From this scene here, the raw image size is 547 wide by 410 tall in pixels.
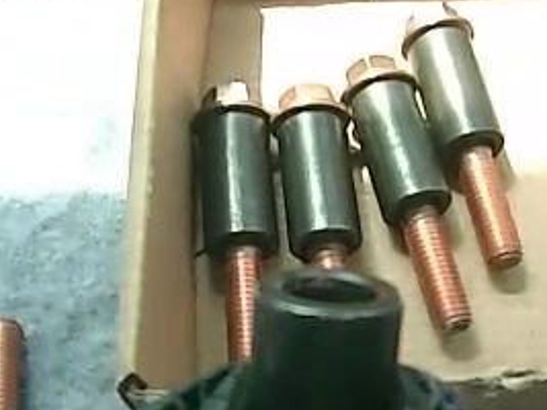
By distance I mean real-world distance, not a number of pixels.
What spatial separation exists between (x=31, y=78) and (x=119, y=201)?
50 mm

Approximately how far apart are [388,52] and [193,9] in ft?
0.18

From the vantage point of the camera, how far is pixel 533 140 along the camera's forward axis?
24.3cm

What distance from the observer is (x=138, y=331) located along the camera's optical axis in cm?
16.8

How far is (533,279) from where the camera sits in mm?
222

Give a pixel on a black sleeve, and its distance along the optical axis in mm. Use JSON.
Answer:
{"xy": [326, 341], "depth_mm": 112}

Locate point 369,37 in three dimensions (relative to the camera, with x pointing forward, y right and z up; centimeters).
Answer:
(26.5, 2.8, 4.8)

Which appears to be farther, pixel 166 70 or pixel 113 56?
pixel 113 56

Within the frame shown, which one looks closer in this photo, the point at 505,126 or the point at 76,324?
the point at 76,324

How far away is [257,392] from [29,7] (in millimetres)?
194

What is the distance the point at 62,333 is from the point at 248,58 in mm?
92

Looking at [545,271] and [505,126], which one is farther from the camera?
[505,126]

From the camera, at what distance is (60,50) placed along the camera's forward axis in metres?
0.27

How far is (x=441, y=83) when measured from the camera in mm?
235

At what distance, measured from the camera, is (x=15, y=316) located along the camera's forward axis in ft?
0.75

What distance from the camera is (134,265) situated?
175mm

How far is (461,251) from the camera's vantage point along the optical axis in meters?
0.23

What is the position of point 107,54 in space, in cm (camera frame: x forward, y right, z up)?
(26.9, -4.7, 4.3)
